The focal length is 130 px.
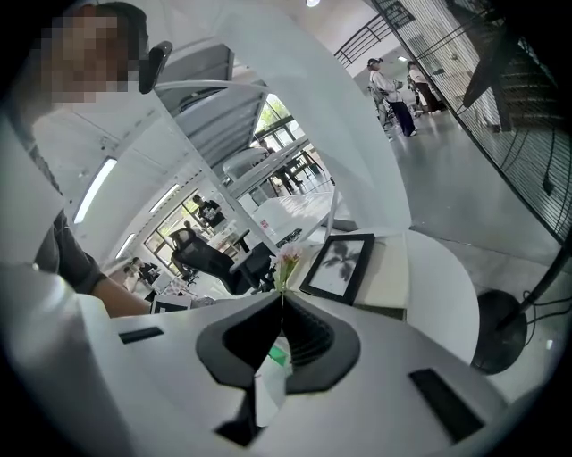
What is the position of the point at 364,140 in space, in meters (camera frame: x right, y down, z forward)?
(0.287, -0.318, 0.412)

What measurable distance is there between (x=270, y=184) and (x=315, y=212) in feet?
9.963

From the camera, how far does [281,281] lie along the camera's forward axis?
348 millimetres

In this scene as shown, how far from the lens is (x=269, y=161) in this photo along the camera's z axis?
0.564 metres

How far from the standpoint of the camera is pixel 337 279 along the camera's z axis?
0.744 ft

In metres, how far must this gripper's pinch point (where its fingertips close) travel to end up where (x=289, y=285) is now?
0.208

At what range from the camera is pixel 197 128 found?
57.3cm

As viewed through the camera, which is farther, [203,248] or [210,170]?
[203,248]

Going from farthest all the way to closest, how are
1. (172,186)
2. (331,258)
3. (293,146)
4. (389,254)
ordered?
(172,186), (293,146), (331,258), (389,254)

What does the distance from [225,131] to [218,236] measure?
171.8 cm

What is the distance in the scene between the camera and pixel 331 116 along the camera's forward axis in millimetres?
385

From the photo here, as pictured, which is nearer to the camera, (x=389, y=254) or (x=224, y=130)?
(x=389, y=254)

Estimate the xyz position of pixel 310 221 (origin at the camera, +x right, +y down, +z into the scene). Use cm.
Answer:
(14.0, -2.4, 78.7)

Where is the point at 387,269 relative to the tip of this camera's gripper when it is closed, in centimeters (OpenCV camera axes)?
(17.0, 1.7, 7.7)

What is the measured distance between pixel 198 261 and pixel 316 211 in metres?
0.956

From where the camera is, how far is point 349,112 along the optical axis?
373mm

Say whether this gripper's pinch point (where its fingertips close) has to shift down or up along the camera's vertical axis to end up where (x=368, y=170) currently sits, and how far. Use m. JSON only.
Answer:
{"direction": "up", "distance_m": 0.262}

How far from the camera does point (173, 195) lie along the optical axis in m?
3.730

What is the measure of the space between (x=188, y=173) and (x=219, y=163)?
3.318 meters

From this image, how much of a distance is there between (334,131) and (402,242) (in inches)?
17.39

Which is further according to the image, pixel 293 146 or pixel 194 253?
pixel 194 253

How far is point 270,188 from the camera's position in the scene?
360.4 cm

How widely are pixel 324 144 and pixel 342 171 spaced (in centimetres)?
14.1

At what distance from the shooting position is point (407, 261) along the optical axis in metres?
0.166

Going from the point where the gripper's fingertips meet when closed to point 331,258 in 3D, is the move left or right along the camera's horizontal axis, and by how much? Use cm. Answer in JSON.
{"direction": "right", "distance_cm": 10.1}

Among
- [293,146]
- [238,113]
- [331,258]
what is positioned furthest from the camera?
[238,113]

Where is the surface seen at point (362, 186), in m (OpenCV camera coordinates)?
(0.317, -0.167, 0.511)
